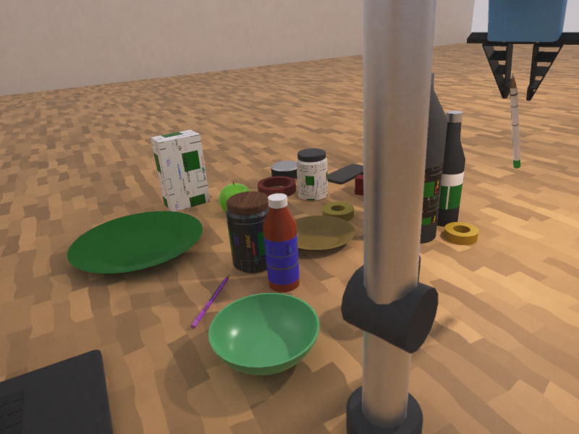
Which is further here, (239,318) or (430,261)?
(430,261)

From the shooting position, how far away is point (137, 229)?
3.061ft

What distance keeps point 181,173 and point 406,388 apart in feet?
2.474

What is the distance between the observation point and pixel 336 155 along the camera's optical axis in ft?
4.454

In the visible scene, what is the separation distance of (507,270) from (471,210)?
0.245 m

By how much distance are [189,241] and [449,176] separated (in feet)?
1.756

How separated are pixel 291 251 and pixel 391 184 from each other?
0.380 m

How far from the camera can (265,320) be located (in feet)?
2.019

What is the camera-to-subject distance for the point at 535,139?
1385 millimetres

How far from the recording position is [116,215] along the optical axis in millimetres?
1028

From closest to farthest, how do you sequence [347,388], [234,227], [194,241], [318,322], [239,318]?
1. [347,388]
2. [318,322]
3. [239,318]
4. [234,227]
5. [194,241]

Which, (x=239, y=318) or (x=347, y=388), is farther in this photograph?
(x=239, y=318)

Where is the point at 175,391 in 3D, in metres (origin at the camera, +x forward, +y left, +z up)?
(0.519, 0.142, -0.218)

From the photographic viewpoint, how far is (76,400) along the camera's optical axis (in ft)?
1.644

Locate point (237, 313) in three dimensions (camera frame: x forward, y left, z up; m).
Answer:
(0.608, 0.077, -0.141)

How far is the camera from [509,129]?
1.525m

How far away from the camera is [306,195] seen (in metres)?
1.022

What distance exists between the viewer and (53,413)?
48.6cm

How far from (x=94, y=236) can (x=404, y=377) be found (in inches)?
28.78

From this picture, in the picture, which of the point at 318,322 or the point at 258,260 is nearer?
the point at 318,322

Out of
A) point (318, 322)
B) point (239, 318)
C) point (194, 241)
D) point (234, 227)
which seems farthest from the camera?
point (194, 241)

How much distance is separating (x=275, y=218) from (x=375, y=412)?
321mm

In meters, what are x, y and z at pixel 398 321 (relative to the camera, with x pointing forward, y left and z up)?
(0.343, -0.090, -0.086)
